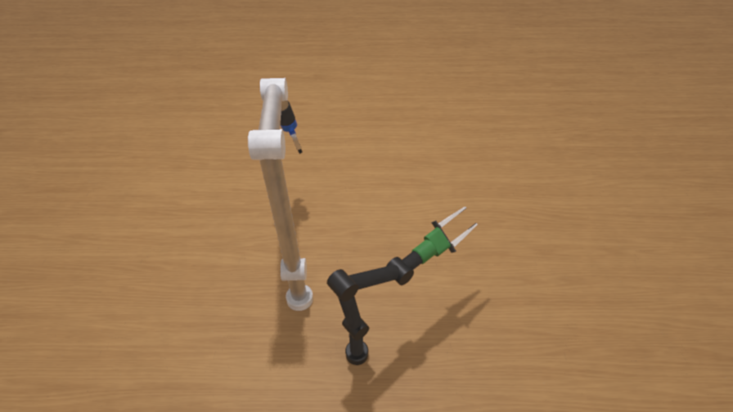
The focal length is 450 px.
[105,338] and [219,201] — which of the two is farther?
[219,201]

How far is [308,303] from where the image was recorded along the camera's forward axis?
1.564 meters

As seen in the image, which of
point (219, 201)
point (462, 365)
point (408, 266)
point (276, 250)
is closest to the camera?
point (408, 266)

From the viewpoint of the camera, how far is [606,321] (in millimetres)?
1534

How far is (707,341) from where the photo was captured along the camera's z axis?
1480 millimetres

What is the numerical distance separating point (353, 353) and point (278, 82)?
883 millimetres

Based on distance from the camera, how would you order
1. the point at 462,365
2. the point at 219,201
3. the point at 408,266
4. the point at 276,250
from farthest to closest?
the point at 219,201, the point at 276,250, the point at 462,365, the point at 408,266

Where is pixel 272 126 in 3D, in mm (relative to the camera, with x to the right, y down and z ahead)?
(-236, -201, 1140)

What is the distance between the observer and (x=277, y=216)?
1.251 metres

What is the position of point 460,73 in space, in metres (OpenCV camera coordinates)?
(0.564, -0.801, 2.720)

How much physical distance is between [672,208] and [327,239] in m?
1.457

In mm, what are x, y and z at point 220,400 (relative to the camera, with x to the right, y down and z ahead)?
(-440, 585, 1360)

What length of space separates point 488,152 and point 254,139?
1.411 metres

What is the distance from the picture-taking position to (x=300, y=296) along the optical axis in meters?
1.545

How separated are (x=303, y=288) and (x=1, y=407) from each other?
3.134 feet

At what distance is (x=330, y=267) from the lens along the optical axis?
5.592ft

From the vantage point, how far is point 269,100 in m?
1.290

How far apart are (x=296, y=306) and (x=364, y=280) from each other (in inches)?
18.70

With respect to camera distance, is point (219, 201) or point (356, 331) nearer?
point (356, 331)

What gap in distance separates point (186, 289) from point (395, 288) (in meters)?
0.758

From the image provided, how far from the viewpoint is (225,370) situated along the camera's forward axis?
142.4 cm

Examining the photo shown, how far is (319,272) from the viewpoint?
5.541 feet

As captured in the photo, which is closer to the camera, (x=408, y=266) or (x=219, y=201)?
(x=408, y=266)
